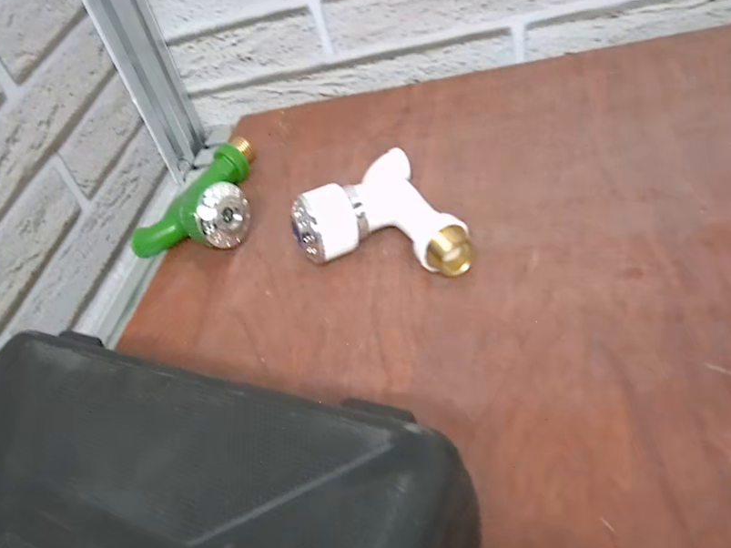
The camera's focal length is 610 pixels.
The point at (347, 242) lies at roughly 14.2 in from the camera.
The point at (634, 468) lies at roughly 9.5 in from the camera.
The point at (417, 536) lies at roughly 6.8 in from the camera.
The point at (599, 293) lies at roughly 12.0 in from the camera.
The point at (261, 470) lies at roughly 7.9 in from the camera.
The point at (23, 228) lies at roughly 15.0 in from the camera.
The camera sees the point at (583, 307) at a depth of 11.9 in.
